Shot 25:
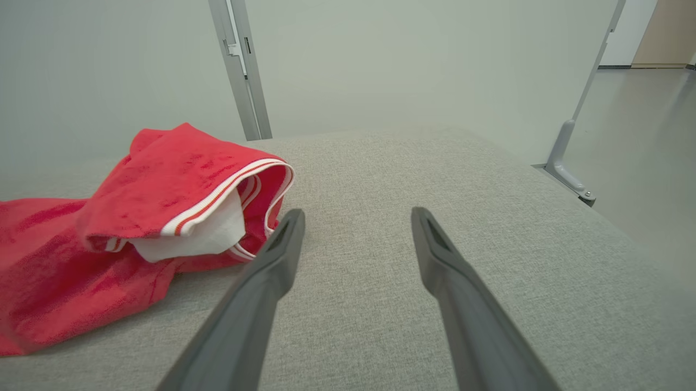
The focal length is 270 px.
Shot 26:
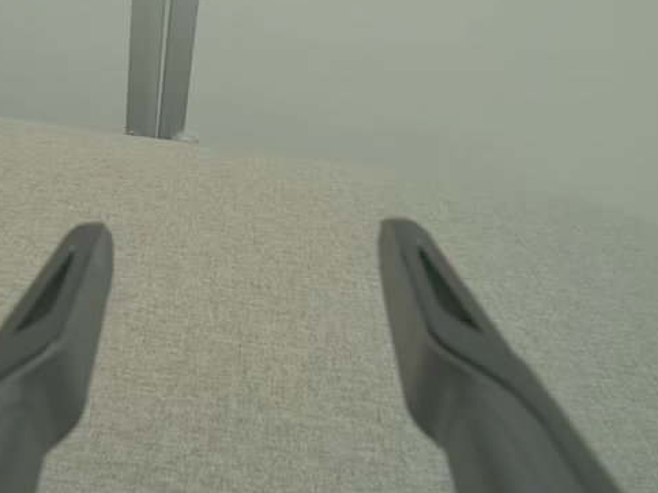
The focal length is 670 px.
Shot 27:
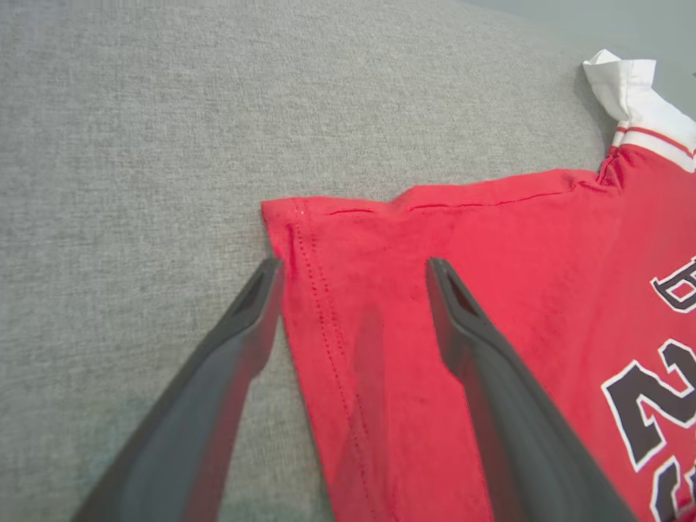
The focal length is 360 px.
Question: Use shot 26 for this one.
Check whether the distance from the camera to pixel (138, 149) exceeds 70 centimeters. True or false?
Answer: False.

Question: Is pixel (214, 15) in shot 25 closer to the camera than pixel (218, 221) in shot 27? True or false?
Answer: False.

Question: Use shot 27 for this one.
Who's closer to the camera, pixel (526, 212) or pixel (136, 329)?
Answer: Pixel (136, 329).

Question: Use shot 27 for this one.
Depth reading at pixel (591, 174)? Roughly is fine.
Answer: ~21 centimeters.

